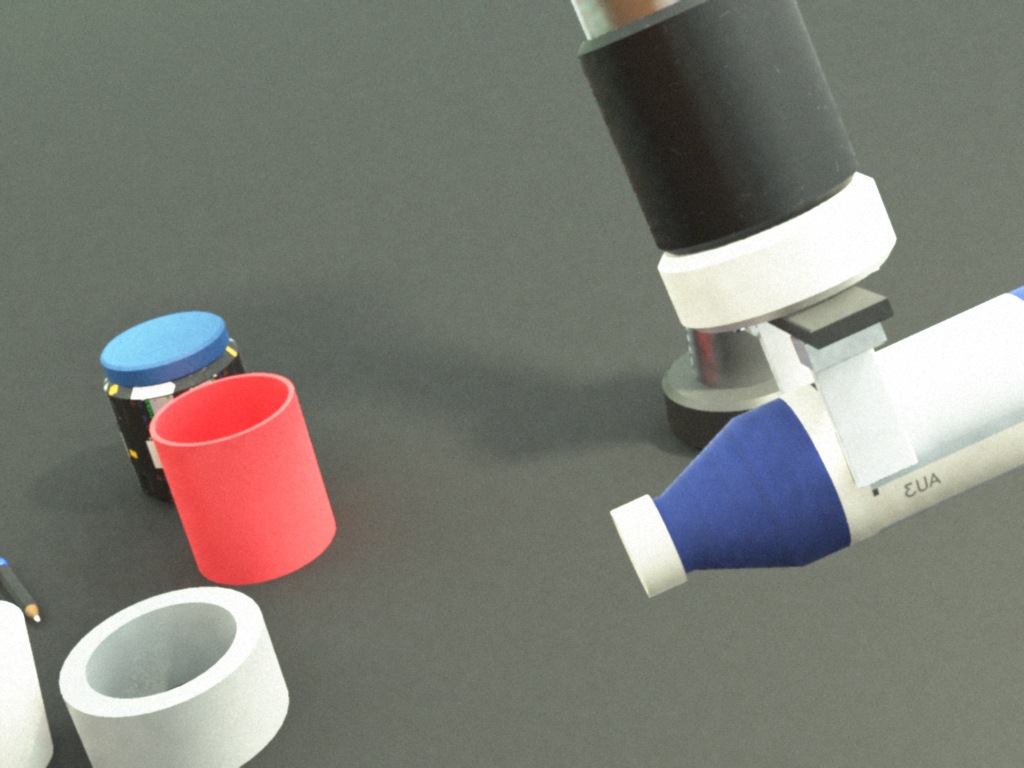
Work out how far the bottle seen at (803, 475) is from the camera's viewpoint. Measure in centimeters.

45.2

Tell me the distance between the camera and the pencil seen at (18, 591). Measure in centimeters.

89.0

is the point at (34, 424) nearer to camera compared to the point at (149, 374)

no

